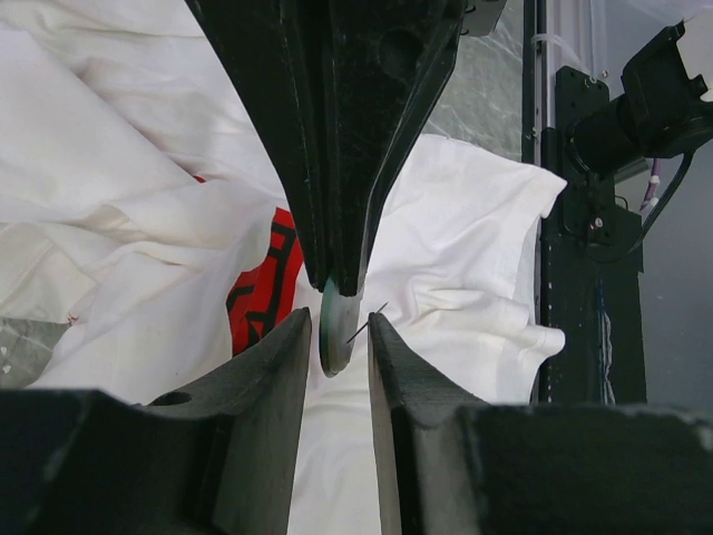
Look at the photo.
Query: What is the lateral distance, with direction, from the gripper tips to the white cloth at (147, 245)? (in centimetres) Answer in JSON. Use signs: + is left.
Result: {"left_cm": 10.7}
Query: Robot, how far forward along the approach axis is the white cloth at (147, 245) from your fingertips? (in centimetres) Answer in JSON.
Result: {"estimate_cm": 7.7}
